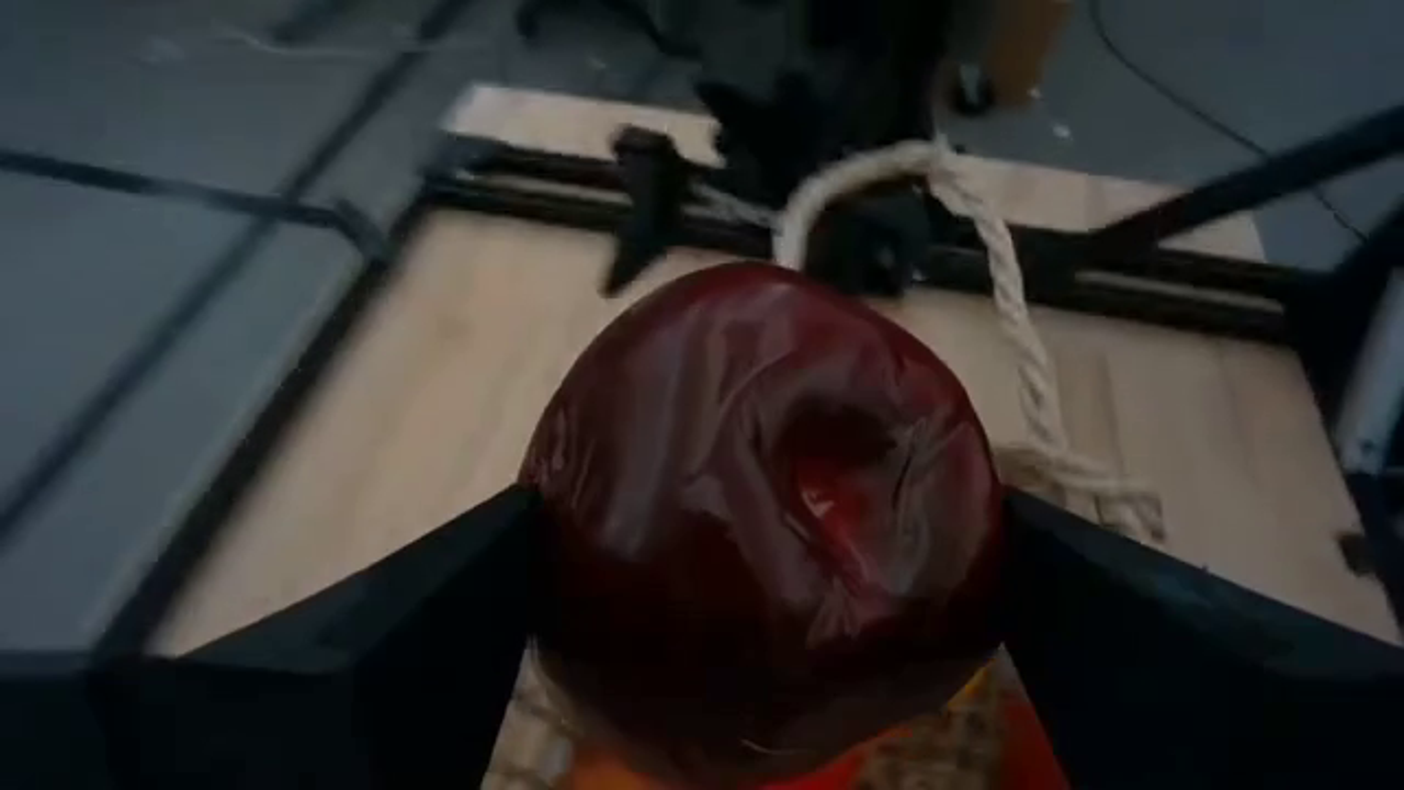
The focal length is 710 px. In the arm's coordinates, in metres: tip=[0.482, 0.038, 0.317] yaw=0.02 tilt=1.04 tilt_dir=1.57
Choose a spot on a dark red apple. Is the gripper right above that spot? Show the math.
Dark red apple: pixel (768, 505)
Going straight down, the gripper lands at: (773, 525)
Offset right in the image ≈ -0.003 m
Offset up in the image ≈ -0.012 m (measured in the arm's xy plane; from this camera angle, the point appears above the landing spot)
Image right, in the arm's axes = (cos(yaw), sin(yaw)) = (cos(0.02), sin(0.02)) = (1.000, 0.020)
Image up, in the arm's axes = (-sin(yaw), cos(yaw)) = (-0.020, 1.000)
Move = offset right · image right + offset up · image up = -0.003 · (1.000, 0.020) + (-0.012) · (-0.020, 1.000) = (-0.003, -0.012) m
Target = tip + move = (0.482, 0.038) + (-0.003, -0.012) = (0.479, 0.026) m
Length of the move = √((-0.003)² + (-0.012)²) = 0.012 m
Lined up (within 0.02 m)? 0.012 < 0.02, so yes
